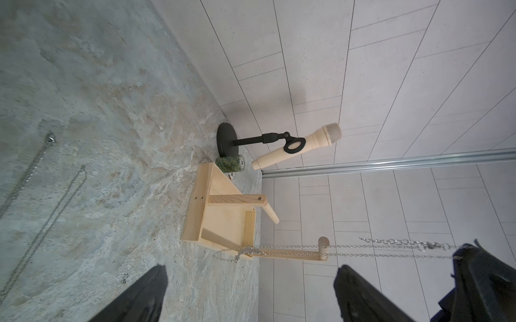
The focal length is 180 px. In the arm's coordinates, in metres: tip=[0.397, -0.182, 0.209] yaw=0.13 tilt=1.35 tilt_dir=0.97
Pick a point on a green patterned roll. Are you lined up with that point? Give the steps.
Green patterned roll: at (230, 163)
Going straight down, the gripper lands at: (38, 259)
Gap right in the picture ≈ 0.267 m
Gap up in the picture ≈ 0.172 m
Picture right, in the arm's axes = (cos(yaw), sin(yaw)) = (cos(0.13), sin(0.13)) = (0.992, 0.130)
Picture up, in the arm's axes = (-sin(yaw), cos(yaw)) = (-0.130, 0.992)
Move = gap right × picture right + gap up × picture up = 0.267 × (0.992, 0.130) + 0.172 × (-0.130, 0.992) = (0.243, 0.205) m
New position = tip + move = (0.397, -0.182) + (0.243, 0.205) = (0.640, 0.023) m
Distance to move = √(0.243² + 0.205²) = 0.318 m
Lined up (within 0.02 m)? 0.318 ≥ 0.02, so no
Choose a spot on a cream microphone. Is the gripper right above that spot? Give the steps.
Cream microphone: at (326, 135)
Going straight down, the gripper lands at: (38, 259)
Gap right in the picture ≈ 0.305 m
Gap up in the picture ≈ 0.221 m
Picture right, in the arm's axes = (cos(yaw), sin(yaw)) = (cos(0.13), sin(0.13)) = (0.992, 0.130)
Picture up, in the arm's axes = (-sin(yaw), cos(yaw)) = (-0.130, 0.992)
Move = gap right × picture right + gap up × picture up = 0.305 × (0.992, 0.130) + 0.221 × (-0.130, 0.992) = (0.274, 0.259) m
New position = tip + move = (0.397, -0.182) + (0.274, 0.259) = (0.671, 0.077) m
Distance to move = √(0.274² + 0.259²) = 0.377 m
Lined up (within 0.02 m)? 0.377 ≥ 0.02, so no
